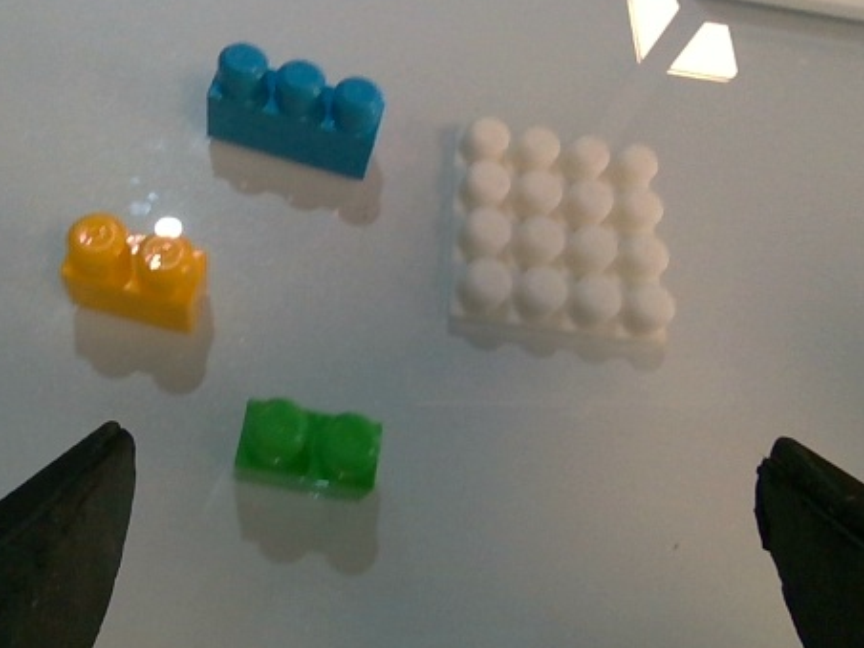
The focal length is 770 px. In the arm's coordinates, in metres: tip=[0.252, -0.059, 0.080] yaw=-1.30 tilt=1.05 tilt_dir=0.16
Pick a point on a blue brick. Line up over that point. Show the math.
Blue brick: at (283, 113)
Spot straight below the gripper: (262, 641)
Offset right in the image ≈ -0.015 m, ignoring height (the point only appears right of the landing spot because of the viewpoint)
Offset up in the image ≈ 0.251 m
Image right, in the arm's axes = (cos(yaw), sin(yaw)) = (cos(-1.30), sin(-1.30)) = (0.267, -0.964)
Image up, in the arm's axes = (-sin(yaw), cos(yaw)) = (0.964, 0.267)
Move = offset right × image right + offset up × image up = -0.015 × (0.267, -0.964) + 0.251 × (0.964, 0.267) = (0.238, 0.081) m
Target = tip + move = (0.252, -0.059) + (0.238, 0.081) = (0.490, 0.022) m
Length of the move = √(0.238² + 0.081²) = 0.251 m
Lined up to begin with (within 0.02 m)? 0.251 ≥ 0.02, so no
